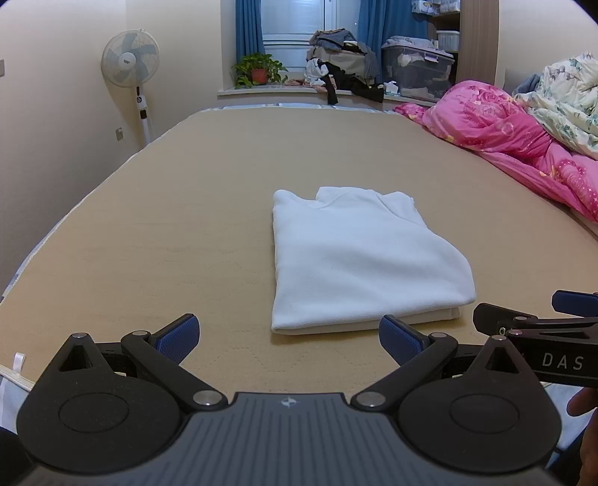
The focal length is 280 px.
### Between the surface at (x=241, y=349) and the bed at (x=187, y=209), what's the distance?
1) 30.6 in
2) 2.9 in
3) 6.4 in
4) 14.0 in
4) 14.0 in

### the depth at the surface at (x=488, y=99)?
1) 85.1 in
2) 26.9 in
3) 58.0 in
4) 39.5 in
4) 39.5 in

### Need depth of the folded white garment at (x=364, y=262) from the camera.
1) 13.5 in
2) 6.7 in
3) 3.3 in
4) 1.6 in
1) 13.5 in

### What is the depth separation between the surface at (x=132, y=172) and the surface at (x=424, y=101), the farther of the two?
1) 99.6 in
2) 46.4 in
2) 46.4 in

### Can you tell how far the bed at (x=187, y=209) is from the camera?
1) 12.5 in
2) 21.5 in
3) 7.3 in
2) 21.5 in

### The surface at (x=364, y=200) and the surface at (x=241, y=349): which is further from the camera?
1) the surface at (x=364, y=200)
2) the surface at (x=241, y=349)
1) the surface at (x=364, y=200)

### does the surface at (x=169, y=123) sit closer to the lens than the surface at (x=449, y=138) does
1) No
2) Yes
1) No

